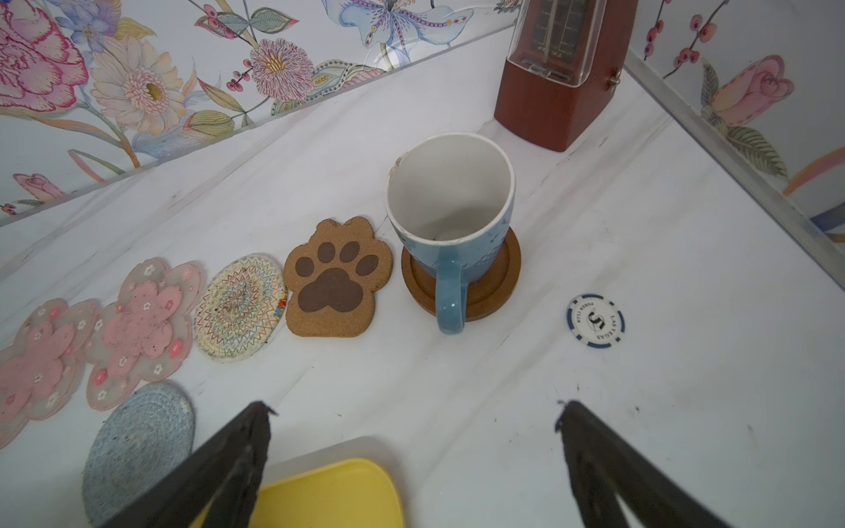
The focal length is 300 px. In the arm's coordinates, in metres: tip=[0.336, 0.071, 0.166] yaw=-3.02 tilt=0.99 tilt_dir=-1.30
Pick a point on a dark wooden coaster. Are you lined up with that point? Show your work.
Dark wooden coaster: pixel (503, 283)
Where the gripper would land if it went straight down: (453, 420)
Error right in the image ~ 0.051 m
Error up in the image ~ 0.098 m
Image right, in the arm's axes = (cos(yaw), sin(yaw)) = (cos(-3.02), sin(-3.02)) = (-0.993, -0.121)
Image up, in the arm's axes = (-sin(yaw), cos(yaw)) = (0.121, -0.993)
Move = error right * image right + error up * image up = 0.051 * (-0.993, -0.121) + 0.098 * (0.121, -0.993) = (-0.039, -0.103) m
Target = tip + move = (0.336, 0.071) + (-0.039, -0.103) = (0.297, -0.032) m
Distance to move = sqrt((-0.039)**2 + (-0.103)**2) = 0.110 m
Lined up (within 0.02 m)? 0.110 >= 0.02, so no
